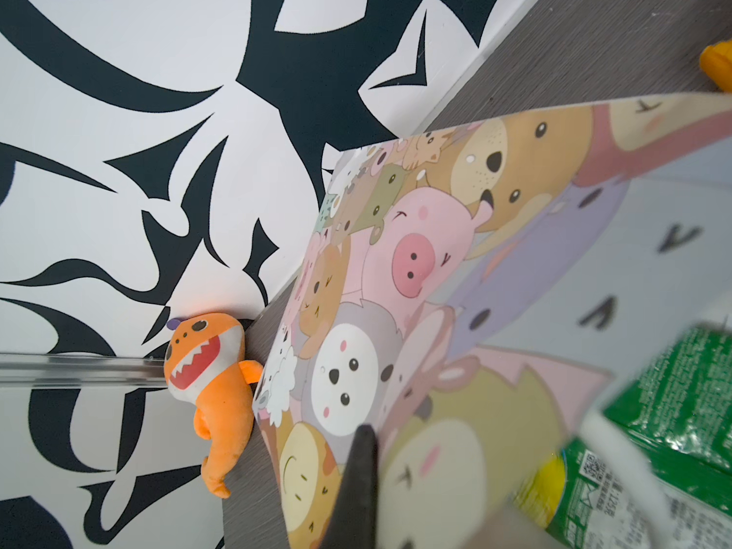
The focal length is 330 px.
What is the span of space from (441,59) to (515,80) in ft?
0.303

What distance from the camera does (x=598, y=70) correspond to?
24.3 cm

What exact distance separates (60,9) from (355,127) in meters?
0.254

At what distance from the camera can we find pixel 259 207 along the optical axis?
1.375 ft

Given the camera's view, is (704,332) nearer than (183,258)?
Yes

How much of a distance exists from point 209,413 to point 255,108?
36.9cm

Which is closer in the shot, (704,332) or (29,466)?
(704,332)

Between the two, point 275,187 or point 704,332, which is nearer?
point 704,332

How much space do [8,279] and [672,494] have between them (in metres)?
0.605

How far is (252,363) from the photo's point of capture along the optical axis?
487 mm

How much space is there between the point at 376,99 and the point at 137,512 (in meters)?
0.612

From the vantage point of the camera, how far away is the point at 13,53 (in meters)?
0.248

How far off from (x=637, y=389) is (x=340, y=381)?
15.2 cm

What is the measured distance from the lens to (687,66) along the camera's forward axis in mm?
205

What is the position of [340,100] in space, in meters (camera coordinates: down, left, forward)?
(-0.177, 0.027, 0.349)

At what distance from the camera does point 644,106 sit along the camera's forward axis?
8.0 cm

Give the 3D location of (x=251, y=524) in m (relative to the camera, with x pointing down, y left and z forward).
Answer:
(0.299, 0.146, 0.439)

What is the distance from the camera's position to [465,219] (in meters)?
0.134

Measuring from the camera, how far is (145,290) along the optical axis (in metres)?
0.463

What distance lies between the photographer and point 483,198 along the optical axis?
128 mm

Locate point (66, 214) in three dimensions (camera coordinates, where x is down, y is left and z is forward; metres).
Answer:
(-0.060, 0.316, 0.352)

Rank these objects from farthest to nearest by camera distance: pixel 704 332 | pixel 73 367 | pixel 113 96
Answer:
pixel 73 367 → pixel 113 96 → pixel 704 332

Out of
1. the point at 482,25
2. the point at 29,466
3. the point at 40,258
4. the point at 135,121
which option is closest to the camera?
the point at 135,121
